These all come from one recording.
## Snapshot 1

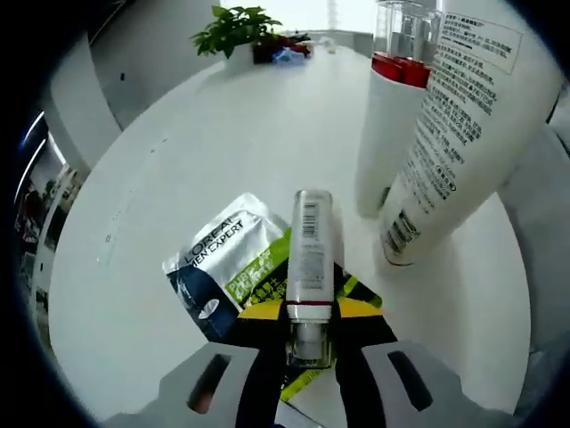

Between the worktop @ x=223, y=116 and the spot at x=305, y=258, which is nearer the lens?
the spot at x=305, y=258
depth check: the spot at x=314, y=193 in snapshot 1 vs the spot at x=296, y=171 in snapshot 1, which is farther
the spot at x=296, y=171 in snapshot 1
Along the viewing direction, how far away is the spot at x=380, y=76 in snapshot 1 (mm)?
70 millimetres
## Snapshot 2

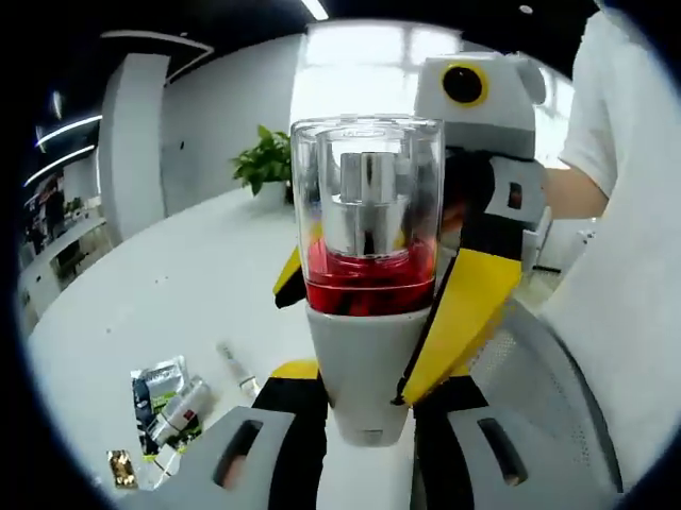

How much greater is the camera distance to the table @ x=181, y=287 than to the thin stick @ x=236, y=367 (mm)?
161 millimetres
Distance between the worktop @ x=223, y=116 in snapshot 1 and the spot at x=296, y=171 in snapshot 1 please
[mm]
238 millimetres
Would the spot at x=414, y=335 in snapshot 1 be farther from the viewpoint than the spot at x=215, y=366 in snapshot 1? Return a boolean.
true
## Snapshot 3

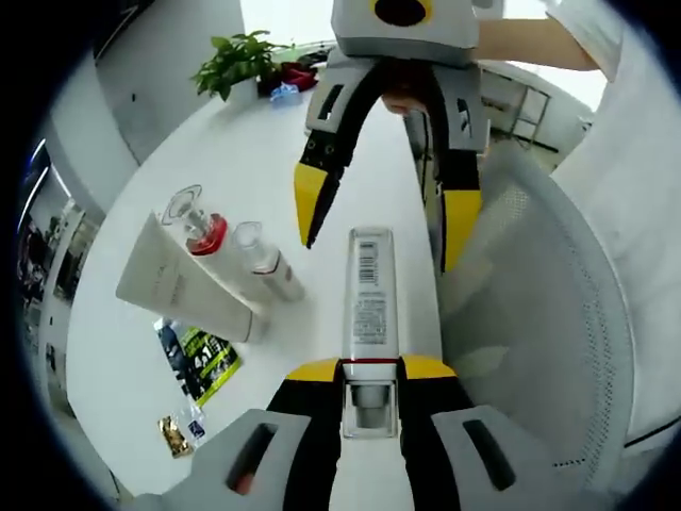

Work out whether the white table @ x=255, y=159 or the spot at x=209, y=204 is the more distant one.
the white table @ x=255, y=159
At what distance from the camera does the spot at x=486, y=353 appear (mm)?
206 millimetres
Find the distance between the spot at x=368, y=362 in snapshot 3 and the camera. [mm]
100 millimetres
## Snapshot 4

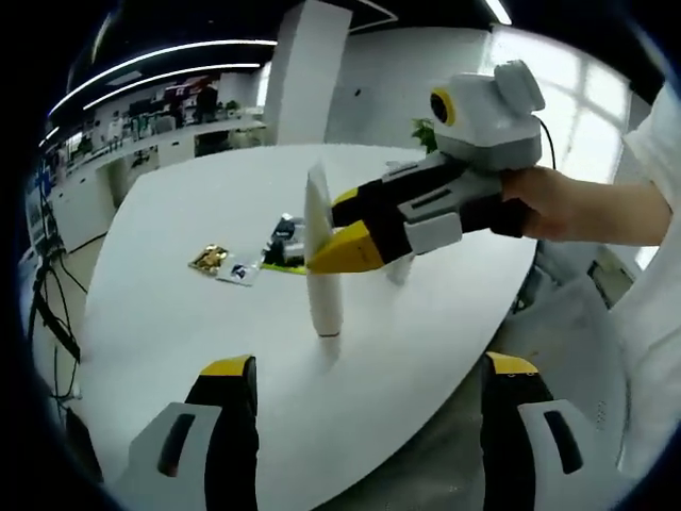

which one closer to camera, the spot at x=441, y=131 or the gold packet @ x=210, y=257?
the spot at x=441, y=131
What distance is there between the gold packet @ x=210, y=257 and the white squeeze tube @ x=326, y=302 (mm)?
256 millimetres
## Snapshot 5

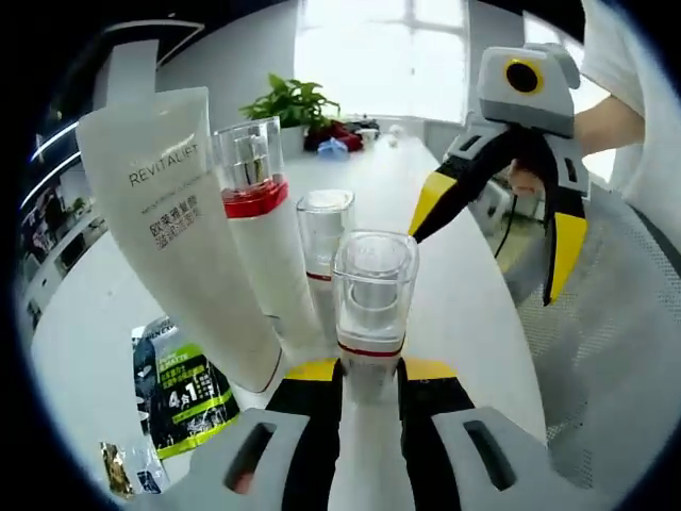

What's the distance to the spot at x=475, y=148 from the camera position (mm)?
133 millimetres
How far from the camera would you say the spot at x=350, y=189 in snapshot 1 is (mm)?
183 millimetres
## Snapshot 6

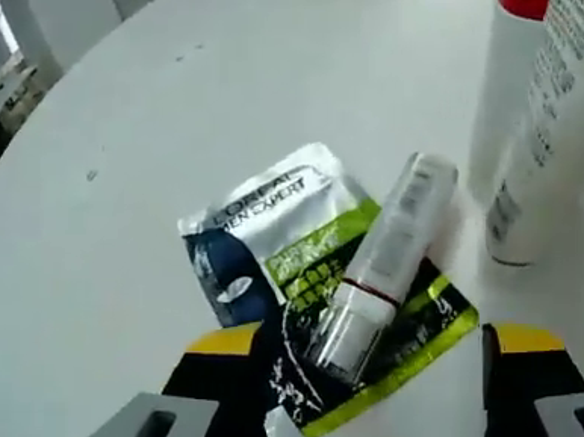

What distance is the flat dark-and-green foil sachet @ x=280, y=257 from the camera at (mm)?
185 millimetres
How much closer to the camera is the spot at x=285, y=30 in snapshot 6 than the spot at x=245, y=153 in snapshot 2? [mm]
462 millimetres
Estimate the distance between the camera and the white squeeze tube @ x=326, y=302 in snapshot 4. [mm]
179 millimetres
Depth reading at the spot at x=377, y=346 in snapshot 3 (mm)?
104 millimetres
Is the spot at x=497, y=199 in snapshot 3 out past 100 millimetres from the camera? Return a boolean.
true
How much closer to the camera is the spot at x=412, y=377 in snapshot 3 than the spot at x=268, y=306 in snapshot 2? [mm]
304 millimetres
